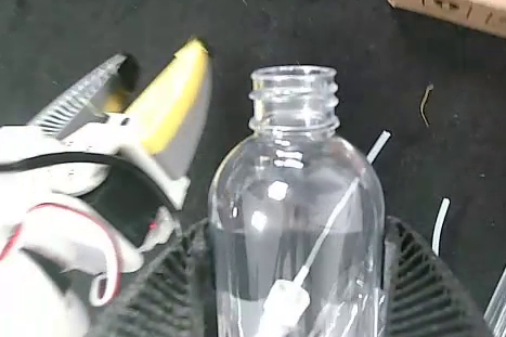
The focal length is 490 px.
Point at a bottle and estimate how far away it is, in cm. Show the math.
Location: (296, 201)
Edges: (213, 251), (381, 251)
Apparent size = 381 - 213 = 168 px
True size ~ 4.2 cm
Depth = focal length * true size / apparent size = 490 * 4.2 / 168 = 12.2 cm
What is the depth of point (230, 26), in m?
0.29
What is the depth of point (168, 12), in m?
0.29
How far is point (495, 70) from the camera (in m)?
0.26
